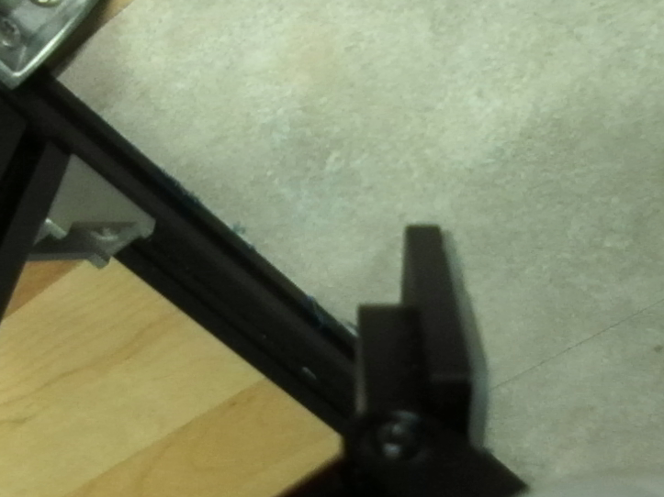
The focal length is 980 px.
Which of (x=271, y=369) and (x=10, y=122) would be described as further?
(x=271, y=369)

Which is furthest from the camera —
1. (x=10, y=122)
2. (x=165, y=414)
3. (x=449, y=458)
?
(x=165, y=414)

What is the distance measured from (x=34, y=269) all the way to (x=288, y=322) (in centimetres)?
7.8

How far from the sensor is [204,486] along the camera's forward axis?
14.02 inches

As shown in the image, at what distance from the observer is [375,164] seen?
265 millimetres

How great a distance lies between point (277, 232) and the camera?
0.919ft

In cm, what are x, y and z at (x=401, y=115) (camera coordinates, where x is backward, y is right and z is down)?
(-25.5, 1.8, -3.5)

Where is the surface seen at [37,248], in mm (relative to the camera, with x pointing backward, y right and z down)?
(-226, -68, 0)

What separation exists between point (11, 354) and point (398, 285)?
126mm

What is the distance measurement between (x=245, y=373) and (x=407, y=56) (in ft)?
0.413

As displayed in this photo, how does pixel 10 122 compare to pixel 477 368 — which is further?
pixel 10 122

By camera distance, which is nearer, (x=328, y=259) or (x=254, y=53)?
(x=254, y=53)

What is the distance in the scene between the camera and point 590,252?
28.5 centimetres

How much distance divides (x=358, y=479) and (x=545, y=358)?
0.220 metres

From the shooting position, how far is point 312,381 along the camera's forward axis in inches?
11.65

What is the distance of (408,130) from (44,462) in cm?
18.5

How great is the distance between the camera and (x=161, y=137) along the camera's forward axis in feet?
0.851

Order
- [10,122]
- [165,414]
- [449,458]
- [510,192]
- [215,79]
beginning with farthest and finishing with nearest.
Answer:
[165,414]
[510,192]
[215,79]
[10,122]
[449,458]

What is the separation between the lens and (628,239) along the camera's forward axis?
0.282m

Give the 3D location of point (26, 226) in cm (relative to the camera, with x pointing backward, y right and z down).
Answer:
(-21.3, -6.7, -0.5)

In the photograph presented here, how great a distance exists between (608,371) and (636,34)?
0.120 meters

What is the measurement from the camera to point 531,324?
0.303 m

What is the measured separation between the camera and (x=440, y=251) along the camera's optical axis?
136 millimetres
